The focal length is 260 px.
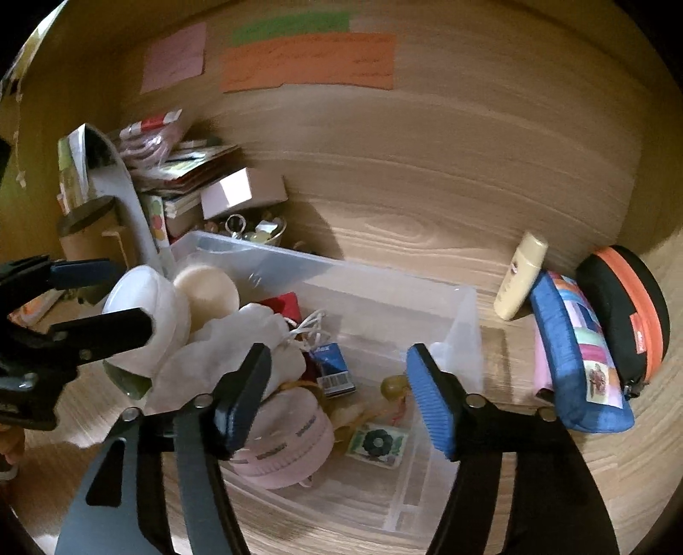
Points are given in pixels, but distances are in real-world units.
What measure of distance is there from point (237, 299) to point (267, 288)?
0.052 metres

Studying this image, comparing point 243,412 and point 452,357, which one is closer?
point 243,412

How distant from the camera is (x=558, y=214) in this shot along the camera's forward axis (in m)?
0.210

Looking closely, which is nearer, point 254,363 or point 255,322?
point 254,363

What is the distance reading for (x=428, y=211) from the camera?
0.267 metres

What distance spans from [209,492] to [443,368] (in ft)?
0.584

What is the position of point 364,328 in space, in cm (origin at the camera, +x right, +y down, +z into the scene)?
(2.3, 3.8, 22.2)

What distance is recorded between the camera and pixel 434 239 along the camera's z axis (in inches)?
11.15

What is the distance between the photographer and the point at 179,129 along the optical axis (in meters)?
0.228

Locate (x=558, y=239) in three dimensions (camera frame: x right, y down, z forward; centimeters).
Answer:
(25.7, -5.2, 22.4)

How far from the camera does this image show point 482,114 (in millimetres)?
189

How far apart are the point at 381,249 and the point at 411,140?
0.132m

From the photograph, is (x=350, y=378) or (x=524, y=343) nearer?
(x=350, y=378)

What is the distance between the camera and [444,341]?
7.83 inches

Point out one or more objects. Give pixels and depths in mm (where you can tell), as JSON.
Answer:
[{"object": "clear bin", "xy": [462, 325]}, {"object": "cream bottle", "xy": [520, 278], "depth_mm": 223}]

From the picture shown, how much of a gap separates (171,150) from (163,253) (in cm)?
13.5

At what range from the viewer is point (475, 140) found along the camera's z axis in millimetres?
207

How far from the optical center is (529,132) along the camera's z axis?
0.178 meters
